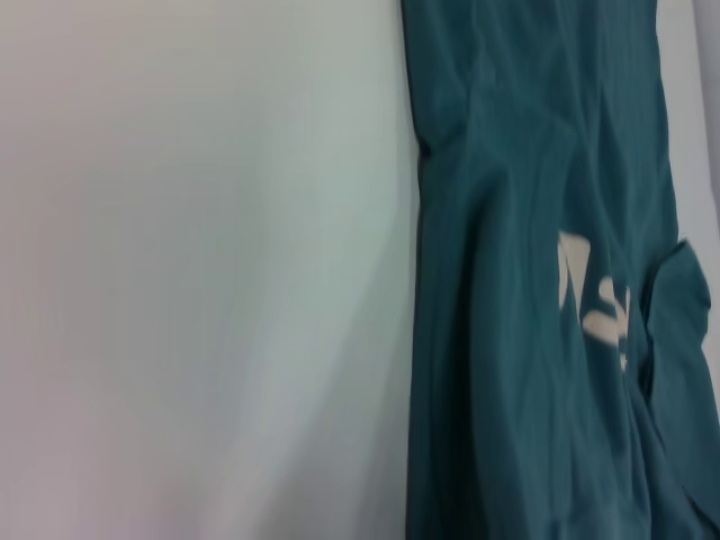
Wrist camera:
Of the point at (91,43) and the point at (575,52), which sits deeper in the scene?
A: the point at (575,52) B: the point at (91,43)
A
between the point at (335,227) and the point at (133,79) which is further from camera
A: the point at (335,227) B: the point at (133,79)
A
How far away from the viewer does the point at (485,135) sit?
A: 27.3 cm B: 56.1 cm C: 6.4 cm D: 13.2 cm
A
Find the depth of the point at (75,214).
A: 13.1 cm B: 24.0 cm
A
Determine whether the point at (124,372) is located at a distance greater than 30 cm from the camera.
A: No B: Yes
A
